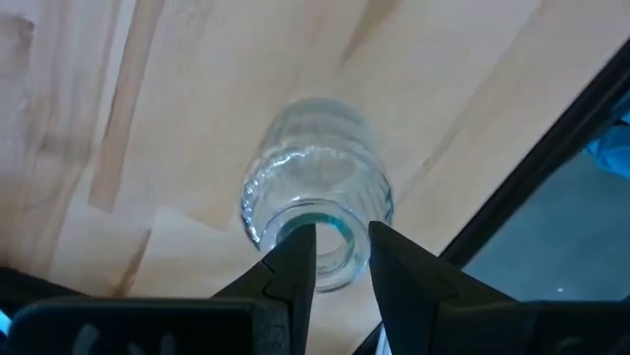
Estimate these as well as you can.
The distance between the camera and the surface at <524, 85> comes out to 0.17 m.
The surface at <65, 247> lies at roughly 0.22 m from the camera.
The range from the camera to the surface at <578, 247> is 1.20 m.
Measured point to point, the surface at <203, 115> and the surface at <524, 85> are 0.18 m apart.
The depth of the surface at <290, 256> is 0.08 m.
